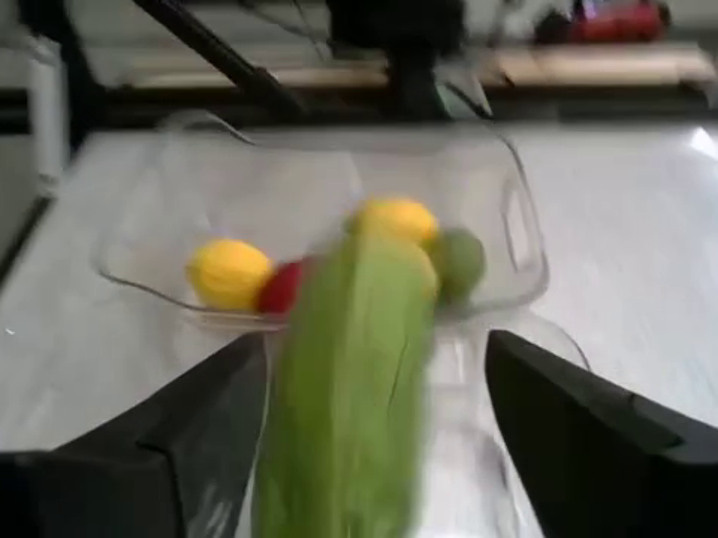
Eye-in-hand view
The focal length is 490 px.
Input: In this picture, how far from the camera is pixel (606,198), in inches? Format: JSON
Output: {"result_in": 18.8}
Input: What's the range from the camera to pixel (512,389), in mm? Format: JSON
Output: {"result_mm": 93}
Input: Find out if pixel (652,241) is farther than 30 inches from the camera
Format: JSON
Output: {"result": false}
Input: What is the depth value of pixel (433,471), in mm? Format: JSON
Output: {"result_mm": 303}
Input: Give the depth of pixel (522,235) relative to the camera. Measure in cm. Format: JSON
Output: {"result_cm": 44.4}
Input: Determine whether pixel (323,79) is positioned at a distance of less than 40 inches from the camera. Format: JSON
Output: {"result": true}
